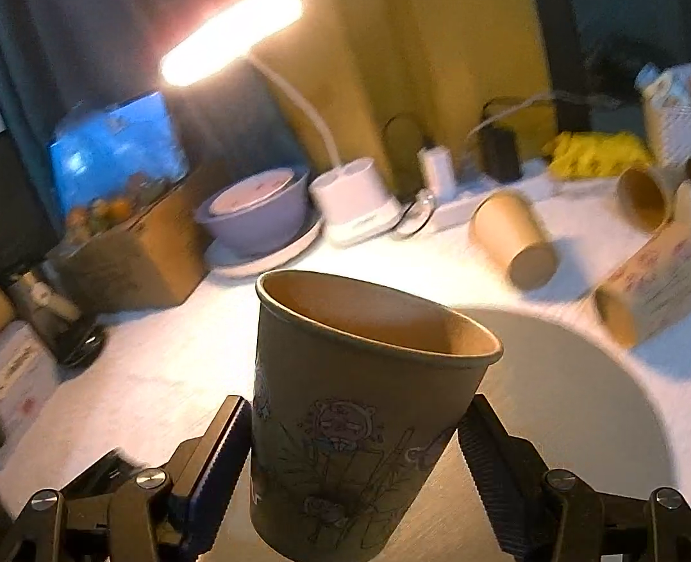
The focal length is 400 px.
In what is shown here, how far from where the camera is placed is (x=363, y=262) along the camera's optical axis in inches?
18.48

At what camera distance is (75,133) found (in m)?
0.52

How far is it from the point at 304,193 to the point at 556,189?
1.089 ft

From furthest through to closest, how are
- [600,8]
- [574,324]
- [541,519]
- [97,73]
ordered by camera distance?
1. [97,73]
2. [600,8]
3. [574,324]
4. [541,519]

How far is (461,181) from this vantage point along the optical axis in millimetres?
491

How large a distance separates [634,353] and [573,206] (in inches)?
9.54

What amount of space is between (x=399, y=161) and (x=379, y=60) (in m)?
0.14

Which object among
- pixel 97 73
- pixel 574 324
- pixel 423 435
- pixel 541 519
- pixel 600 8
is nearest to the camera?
pixel 541 519

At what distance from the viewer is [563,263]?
34.3cm

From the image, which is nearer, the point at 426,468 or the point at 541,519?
the point at 541,519

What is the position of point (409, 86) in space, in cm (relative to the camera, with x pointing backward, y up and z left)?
(-46.9, 25.6, -8.3)

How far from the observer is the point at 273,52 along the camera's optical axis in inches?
17.02

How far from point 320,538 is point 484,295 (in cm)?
29.5

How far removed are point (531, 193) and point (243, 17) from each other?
0.39 m

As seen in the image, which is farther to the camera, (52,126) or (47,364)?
(52,126)

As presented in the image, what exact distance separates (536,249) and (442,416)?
0.863ft

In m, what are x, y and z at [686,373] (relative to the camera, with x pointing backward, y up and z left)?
(-0.196, -0.063, -0.242)

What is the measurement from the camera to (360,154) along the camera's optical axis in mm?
526

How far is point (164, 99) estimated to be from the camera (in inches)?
21.85

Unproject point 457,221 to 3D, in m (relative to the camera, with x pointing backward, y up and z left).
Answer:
(-0.467, 0.074, -0.137)

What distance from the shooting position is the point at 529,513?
65 mm

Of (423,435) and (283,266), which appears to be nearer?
(423,435)

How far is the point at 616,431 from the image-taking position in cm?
19.2
